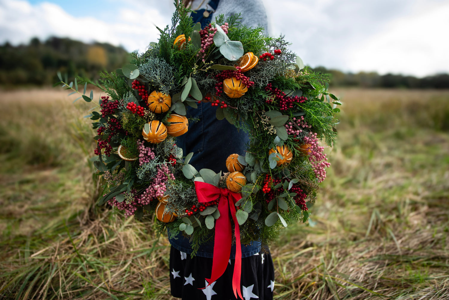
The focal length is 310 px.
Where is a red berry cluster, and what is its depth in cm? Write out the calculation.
Pixel: (230, 75)
Opposite edges: (215, 83), (248, 77)
Size in the image = √((248 - 215)² + (83 - 77)²) = 34 px
Actual size ≈ 6.8 cm
Distance from the camera = focal length × actual size / size in the image = 310 × 6.8 / 34 = 62.0 cm
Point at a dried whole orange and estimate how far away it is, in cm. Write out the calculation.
Pixel: (163, 211)
Opposite edges: (160, 197), (167, 222)
Size in the image = √((167 - 160)² + (222 - 197)²) = 26 px
Actual size ≈ 5.8 cm
Distance from the camera = focal length × actual size / size in the image = 310 × 5.8 / 26 = 69.2 cm
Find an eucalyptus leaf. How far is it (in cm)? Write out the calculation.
Pixel: (222, 67)
Opposite edges: (210, 67), (236, 69)
Size in the image = √((236 - 210)² + (69 - 67)²) = 26 px
Actual size ≈ 5.2 cm
Distance from the camera = focal length × actual size / size in the image = 310 × 5.2 / 26 = 62.0 cm
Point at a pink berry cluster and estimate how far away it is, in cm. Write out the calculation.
Pixel: (317, 156)
Opposite edges: (309, 132), (323, 180)
Size in the image = √((323 - 309)² + (180 - 132)²) = 50 px
Actual size ≈ 10.7 cm
Distance from the camera = focal length × actual size / size in the image = 310 × 10.7 / 50 = 66.3 cm
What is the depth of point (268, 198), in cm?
66.2
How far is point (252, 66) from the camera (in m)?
0.622
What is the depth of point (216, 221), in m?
0.667
